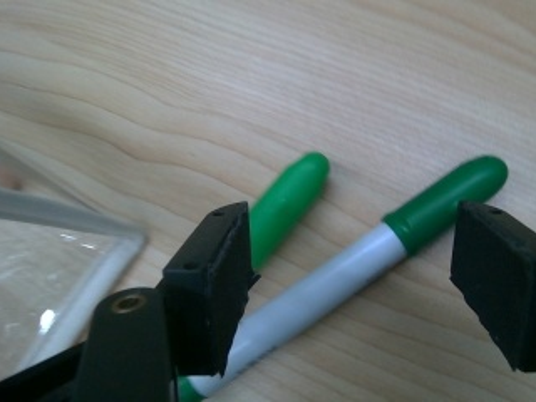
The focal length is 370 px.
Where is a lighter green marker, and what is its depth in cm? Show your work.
Location: (290, 201)
Edges: (263, 193), (299, 221)
Apparent size = sqrt((299 - 263)^2 + (221 - 193)^2) = 46 px
Real size: about 1.6 cm
Distance = focal length * real size / apparent size = 370 * 1.6 / 46 = 12.9 cm
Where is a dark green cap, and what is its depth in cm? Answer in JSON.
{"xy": [446, 206], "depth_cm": 12.4}
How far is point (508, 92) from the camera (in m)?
0.148
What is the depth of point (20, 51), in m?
0.174
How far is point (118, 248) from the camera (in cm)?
13.8
